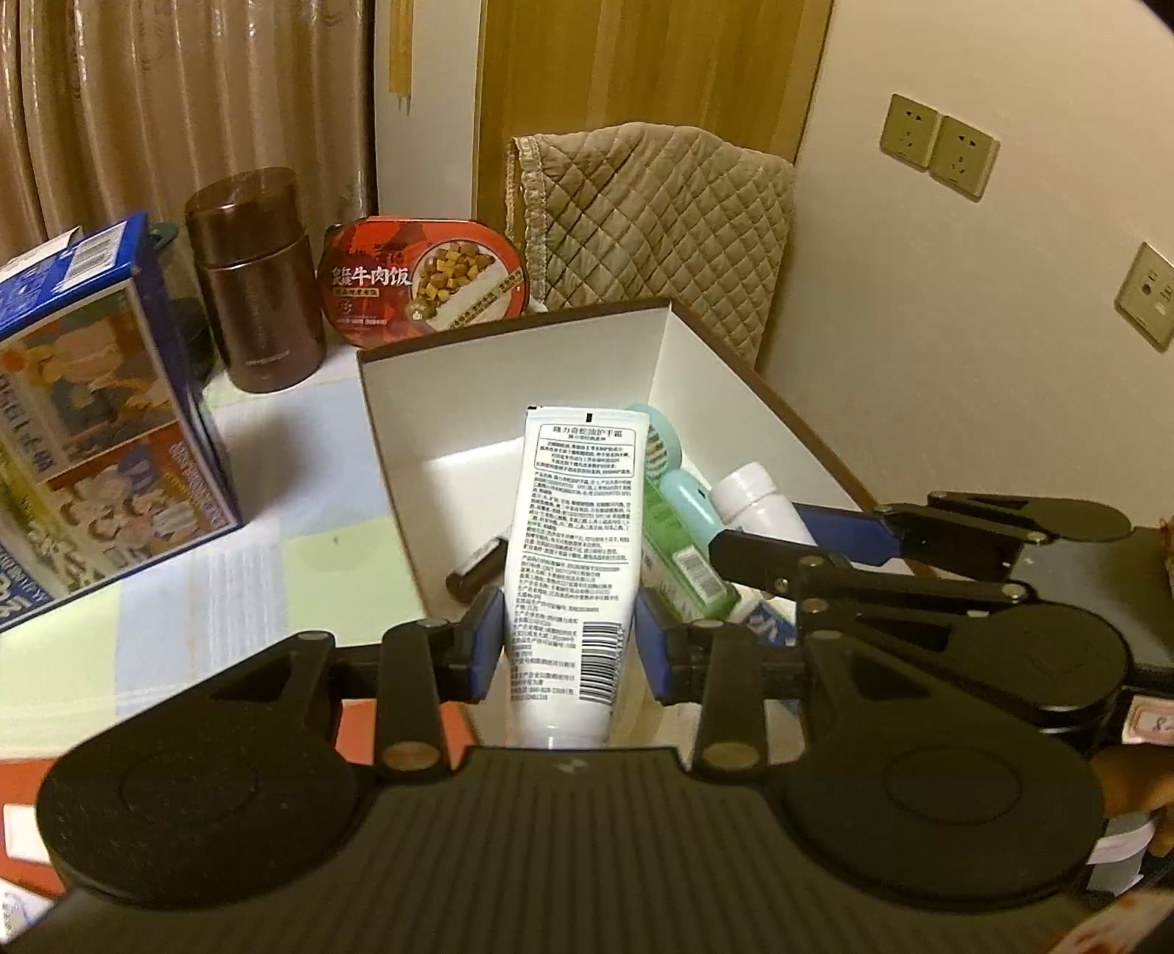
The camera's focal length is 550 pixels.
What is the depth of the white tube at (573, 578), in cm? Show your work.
True span ≈ 3.8 cm
Edge pixels: (504, 575), (639, 582)
Apparent span = √((639 − 504)² + (582 − 575)²) = 135 px
Depth = focal length × true span ÷ apparent span = 550 × 3.8 ÷ 135 = 15.5 cm
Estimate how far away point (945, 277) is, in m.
0.556
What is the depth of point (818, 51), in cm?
56.0
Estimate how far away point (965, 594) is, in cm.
11.0
